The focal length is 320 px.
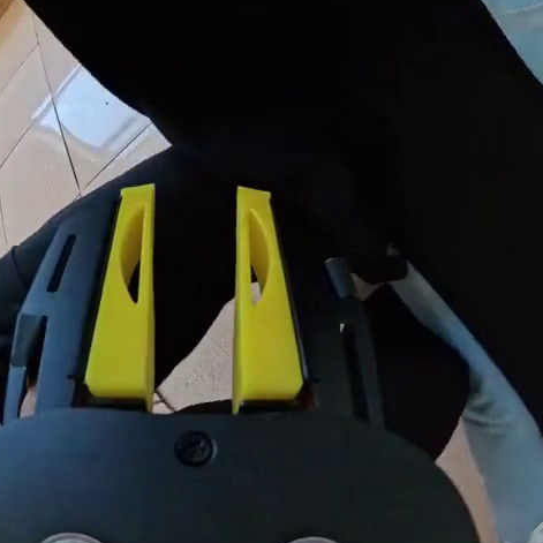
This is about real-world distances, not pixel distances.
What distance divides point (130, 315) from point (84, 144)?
4.138ft

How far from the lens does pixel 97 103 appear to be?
3.313 feet

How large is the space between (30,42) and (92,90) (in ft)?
3.198

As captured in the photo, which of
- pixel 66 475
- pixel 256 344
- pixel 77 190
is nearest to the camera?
pixel 66 475

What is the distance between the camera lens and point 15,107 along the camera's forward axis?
1222 millimetres

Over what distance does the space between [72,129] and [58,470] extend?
4.602ft

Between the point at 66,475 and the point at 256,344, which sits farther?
the point at 256,344

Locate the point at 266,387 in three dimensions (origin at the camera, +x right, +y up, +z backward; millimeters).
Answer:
(0, -25, -69)

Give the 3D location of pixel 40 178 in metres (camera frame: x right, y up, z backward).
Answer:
(-0.980, 0.369, -1.106)

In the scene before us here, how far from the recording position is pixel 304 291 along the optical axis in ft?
0.284

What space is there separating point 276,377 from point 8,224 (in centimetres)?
166.2

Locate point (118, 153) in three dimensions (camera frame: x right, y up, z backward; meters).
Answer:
(-0.519, 0.393, -0.966)

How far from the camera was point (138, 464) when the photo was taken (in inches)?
1.83

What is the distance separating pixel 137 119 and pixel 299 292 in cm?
109.1

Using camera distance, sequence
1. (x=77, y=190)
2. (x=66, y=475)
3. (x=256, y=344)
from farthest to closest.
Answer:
(x=77, y=190), (x=256, y=344), (x=66, y=475)

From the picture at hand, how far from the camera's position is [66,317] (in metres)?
0.066

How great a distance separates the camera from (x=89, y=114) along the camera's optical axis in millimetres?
1021

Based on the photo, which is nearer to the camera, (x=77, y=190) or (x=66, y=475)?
(x=66, y=475)

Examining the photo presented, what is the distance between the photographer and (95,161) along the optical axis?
3.286 feet

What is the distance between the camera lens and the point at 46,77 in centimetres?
114.0

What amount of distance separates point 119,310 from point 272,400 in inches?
1.58

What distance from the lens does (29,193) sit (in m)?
1.130

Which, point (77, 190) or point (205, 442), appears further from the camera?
point (77, 190)
